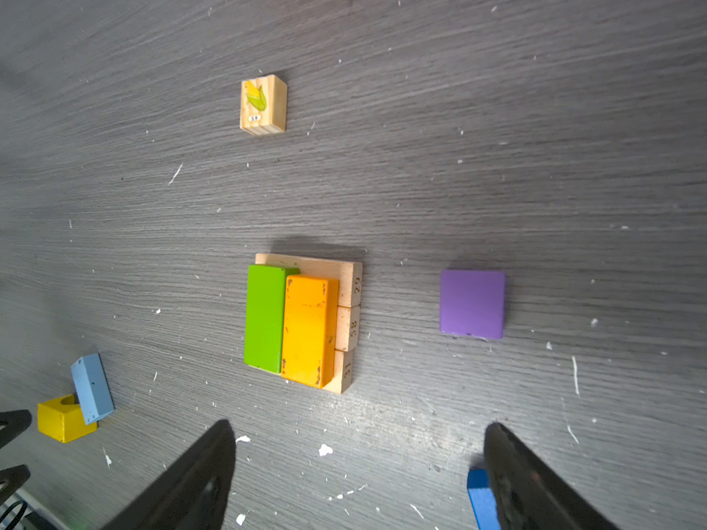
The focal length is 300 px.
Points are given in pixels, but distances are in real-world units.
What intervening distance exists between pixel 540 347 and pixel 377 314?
0.286 feet

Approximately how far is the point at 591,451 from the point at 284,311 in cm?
16.8

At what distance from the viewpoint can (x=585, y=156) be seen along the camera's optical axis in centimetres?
13.6

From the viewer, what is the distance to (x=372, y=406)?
0.605 ft

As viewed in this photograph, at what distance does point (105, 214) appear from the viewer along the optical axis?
31.2cm

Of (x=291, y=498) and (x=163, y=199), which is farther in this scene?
(x=163, y=199)

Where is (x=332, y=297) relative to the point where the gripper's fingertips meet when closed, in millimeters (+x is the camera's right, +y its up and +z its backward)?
(-13, 34, -77)

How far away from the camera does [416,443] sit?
0.172 meters

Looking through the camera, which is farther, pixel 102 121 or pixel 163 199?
pixel 102 121

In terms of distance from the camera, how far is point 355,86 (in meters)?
0.187

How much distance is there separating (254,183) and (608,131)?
0.688ft

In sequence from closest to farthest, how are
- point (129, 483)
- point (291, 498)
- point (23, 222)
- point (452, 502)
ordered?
point (452, 502) → point (291, 498) → point (129, 483) → point (23, 222)

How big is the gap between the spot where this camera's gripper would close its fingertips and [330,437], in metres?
0.119

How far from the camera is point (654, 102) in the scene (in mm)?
125

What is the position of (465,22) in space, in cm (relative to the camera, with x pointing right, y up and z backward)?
(6.0, 12.1, -15.8)

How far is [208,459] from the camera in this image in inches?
3.06

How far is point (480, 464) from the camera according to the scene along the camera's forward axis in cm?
15.6

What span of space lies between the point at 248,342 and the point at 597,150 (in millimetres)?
210

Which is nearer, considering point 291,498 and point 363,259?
point 363,259

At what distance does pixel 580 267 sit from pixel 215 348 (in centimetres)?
25.2

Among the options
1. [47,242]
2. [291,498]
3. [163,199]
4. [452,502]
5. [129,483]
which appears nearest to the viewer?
[452,502]

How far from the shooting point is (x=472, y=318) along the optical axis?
0.144 metres

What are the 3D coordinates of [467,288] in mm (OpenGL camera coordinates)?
(56, -11, -145)

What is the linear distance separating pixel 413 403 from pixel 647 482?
0.347 feet

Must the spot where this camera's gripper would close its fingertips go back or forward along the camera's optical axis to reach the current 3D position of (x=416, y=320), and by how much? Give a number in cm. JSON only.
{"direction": "forward", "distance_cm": 7.8}

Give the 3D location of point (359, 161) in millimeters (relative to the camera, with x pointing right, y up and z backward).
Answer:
(3, 60, -186)

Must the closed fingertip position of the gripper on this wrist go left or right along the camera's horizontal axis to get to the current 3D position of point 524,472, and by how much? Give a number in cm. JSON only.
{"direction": "right", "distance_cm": 4.0}
